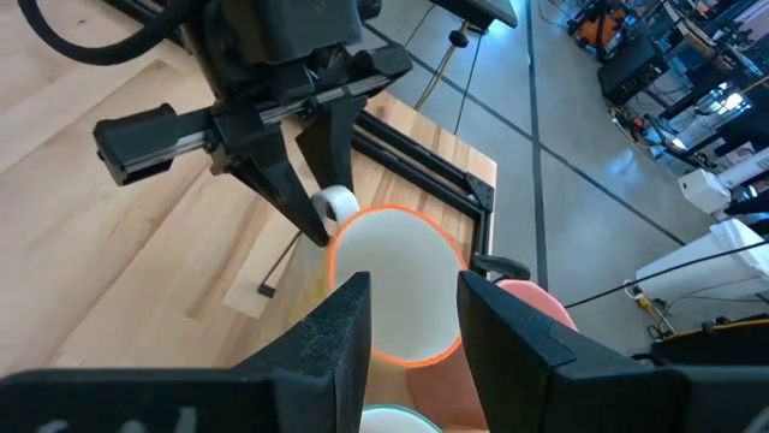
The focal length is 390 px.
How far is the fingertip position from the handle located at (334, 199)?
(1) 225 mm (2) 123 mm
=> 2
